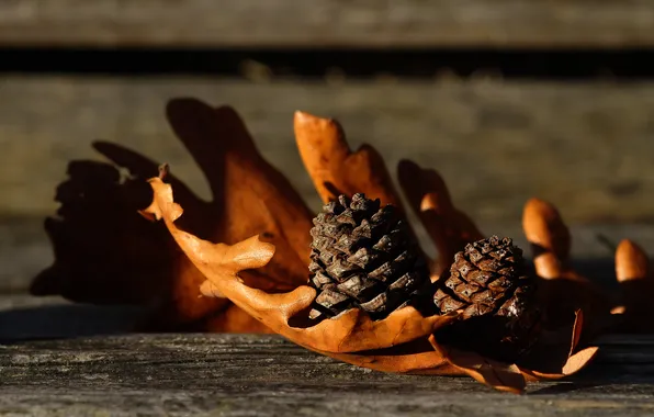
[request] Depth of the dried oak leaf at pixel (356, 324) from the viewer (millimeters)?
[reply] 387 mm.
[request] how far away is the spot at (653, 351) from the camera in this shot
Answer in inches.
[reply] 16.9 in.
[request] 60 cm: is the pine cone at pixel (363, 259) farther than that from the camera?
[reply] No.
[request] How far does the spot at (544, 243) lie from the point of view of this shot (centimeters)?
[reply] 47.9 cm.
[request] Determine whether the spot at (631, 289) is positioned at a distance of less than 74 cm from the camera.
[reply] Yes.
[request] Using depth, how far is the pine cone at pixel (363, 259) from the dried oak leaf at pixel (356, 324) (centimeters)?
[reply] 2.2 cm.
